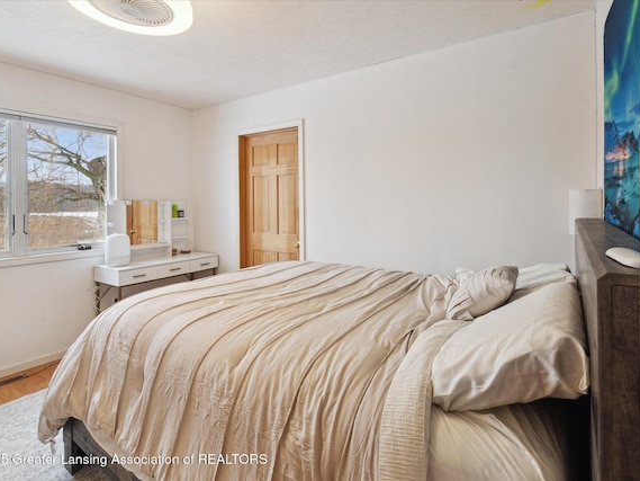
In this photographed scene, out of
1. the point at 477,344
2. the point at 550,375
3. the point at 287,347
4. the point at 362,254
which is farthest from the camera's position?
the point at 362,254

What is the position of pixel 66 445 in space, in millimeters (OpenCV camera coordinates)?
(-1323, 1073, 1936)

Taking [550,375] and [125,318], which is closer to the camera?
[550,375]

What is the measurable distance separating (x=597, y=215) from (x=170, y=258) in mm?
3957

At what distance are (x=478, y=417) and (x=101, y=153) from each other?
13.6 feet

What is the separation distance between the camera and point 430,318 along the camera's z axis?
1565 millimetres

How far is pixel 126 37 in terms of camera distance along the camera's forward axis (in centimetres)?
265

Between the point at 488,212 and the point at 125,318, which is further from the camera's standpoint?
the point at 488,212

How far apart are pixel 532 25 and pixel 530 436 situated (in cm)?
270

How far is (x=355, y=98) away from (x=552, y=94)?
1.57m

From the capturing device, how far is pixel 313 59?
9.87 feet

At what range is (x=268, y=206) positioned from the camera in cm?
411

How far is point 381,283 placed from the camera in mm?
2325

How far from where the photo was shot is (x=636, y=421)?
1.96 feet

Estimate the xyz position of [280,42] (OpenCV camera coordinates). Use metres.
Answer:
(-0.29, -1.49, 2.70)

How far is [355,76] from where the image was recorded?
3250 mm

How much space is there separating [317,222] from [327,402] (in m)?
2.63

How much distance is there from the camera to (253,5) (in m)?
2.20

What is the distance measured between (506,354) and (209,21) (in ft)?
8.56

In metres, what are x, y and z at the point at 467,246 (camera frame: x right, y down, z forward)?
(1.16, 0.04, 2.76)

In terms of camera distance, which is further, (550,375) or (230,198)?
(230,198)

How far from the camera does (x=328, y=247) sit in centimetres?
356

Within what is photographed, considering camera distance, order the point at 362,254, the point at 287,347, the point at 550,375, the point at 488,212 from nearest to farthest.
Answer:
the point at 550,375 → the point at 287,347 → the point at 488,212 → the point at 362,254
